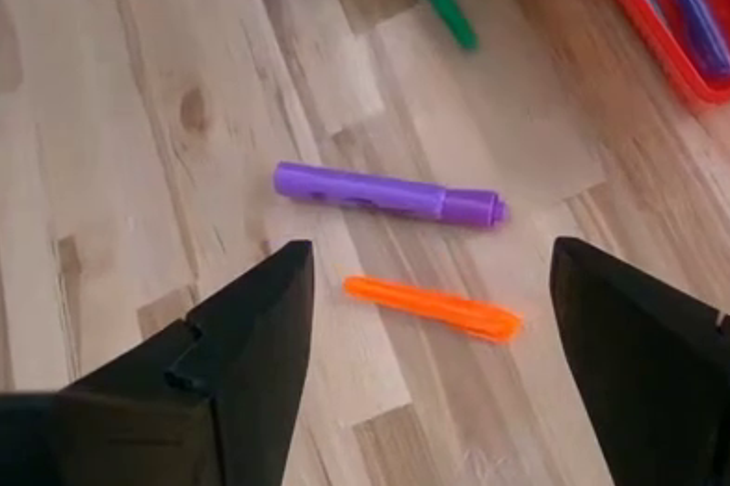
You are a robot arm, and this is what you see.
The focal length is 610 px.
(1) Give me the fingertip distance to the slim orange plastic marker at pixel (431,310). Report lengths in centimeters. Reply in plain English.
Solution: 18.2cm from the fingertips.
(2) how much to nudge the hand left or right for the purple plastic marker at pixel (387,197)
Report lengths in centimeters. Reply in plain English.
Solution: Close to 0.8cm to the left.
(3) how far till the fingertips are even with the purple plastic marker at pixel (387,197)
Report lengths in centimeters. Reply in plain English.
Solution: Around 17.7cm forward.
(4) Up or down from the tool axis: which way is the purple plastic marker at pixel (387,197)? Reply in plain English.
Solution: Go down.
